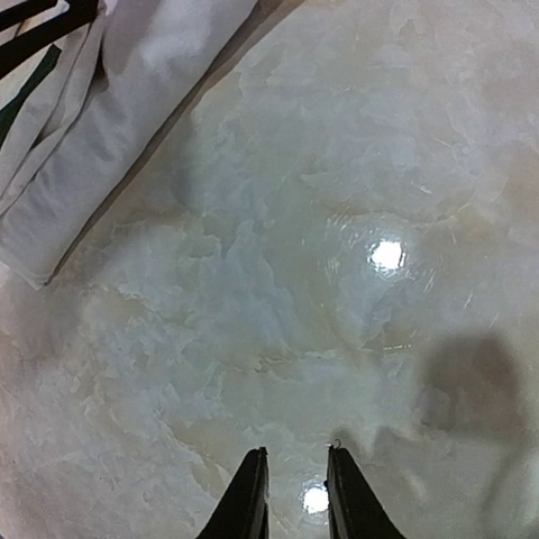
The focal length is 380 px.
Please give the three-axis offset from the jaws to the white cloth located at (x=80, y=134). 4.7 inches left, 3.1 inches up and 5.4 inches forward.
